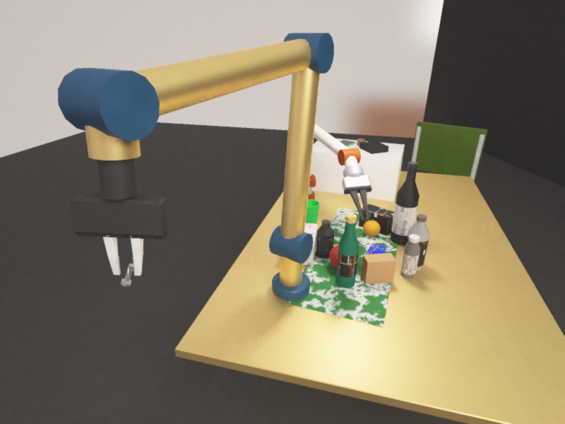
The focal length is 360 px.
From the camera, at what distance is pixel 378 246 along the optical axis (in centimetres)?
130.1

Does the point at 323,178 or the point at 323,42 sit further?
the point at 323,178

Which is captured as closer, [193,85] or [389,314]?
[193,85]

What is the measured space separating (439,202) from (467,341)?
0.882 metres

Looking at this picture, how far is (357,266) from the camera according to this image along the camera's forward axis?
119.4cm

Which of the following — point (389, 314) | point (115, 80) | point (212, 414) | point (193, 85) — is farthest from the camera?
point (212, 414)

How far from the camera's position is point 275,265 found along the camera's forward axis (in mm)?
1202

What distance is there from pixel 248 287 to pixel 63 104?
75.5 cm

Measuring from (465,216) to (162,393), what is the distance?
1486 mm

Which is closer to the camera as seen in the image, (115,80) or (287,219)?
(115,80)

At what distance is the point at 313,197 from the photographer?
165.3cm

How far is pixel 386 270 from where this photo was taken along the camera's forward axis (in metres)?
1.091

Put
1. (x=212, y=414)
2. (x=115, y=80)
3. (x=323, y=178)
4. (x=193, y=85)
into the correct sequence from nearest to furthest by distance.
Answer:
(x=115, y=80) < (x=193, y=85) < (x=212, y=414) < (x=323, y=178)

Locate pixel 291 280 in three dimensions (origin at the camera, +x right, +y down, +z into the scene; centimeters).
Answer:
(2.5, 19.8, 103.0)

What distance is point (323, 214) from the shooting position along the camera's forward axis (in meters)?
1.547

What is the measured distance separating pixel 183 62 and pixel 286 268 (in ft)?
2.054

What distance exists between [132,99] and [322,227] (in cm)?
83.9

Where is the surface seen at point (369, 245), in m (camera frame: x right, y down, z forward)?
(0.319, 0.123, 1.312)

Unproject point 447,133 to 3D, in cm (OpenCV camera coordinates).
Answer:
(105.7, -50.0, 229.9)

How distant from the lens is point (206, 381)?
1.572 m

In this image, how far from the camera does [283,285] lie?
1043 millimetres

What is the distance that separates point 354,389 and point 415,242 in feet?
1.604

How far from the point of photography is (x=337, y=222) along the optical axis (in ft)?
4.846
